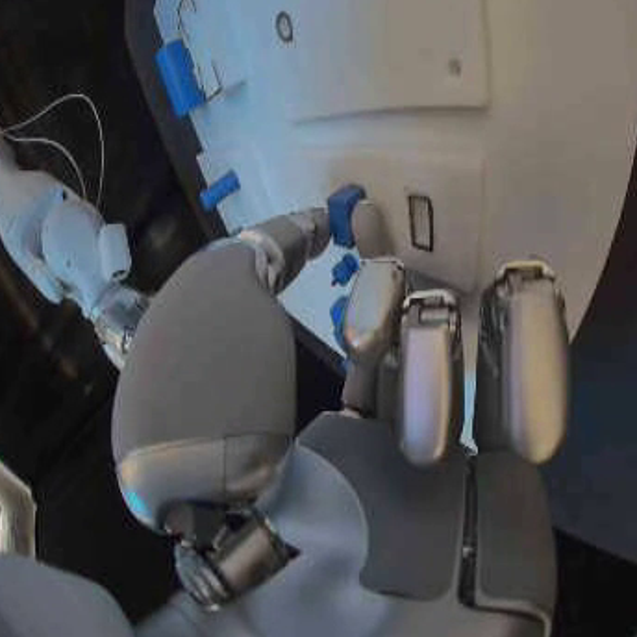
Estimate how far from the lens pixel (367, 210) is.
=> I'd say 11.3 cm.
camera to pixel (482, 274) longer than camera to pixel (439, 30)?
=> yep
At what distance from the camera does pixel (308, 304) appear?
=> Maybe 30.1 cm.
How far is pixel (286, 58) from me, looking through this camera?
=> The camera is 9.8 cm from pixel (286, 58).
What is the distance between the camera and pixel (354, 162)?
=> 11.2 cm or so.
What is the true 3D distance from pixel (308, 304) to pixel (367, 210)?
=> Best guess: 19.4 cm.
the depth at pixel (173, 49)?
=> It's about 15.1 cm away.
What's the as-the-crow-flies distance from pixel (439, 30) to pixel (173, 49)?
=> I get 23.9 cm.
